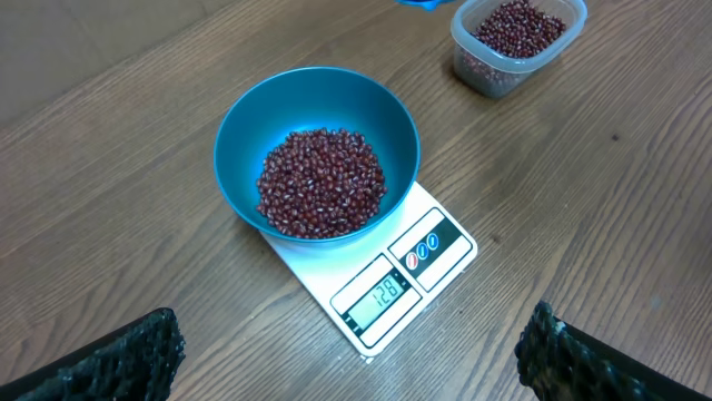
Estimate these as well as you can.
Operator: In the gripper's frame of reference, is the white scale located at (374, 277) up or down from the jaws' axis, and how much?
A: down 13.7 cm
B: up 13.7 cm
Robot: A
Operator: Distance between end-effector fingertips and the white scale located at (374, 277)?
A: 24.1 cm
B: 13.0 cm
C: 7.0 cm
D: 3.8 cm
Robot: A
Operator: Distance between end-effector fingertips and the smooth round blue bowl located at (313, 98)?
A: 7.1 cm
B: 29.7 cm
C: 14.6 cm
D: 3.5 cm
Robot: B
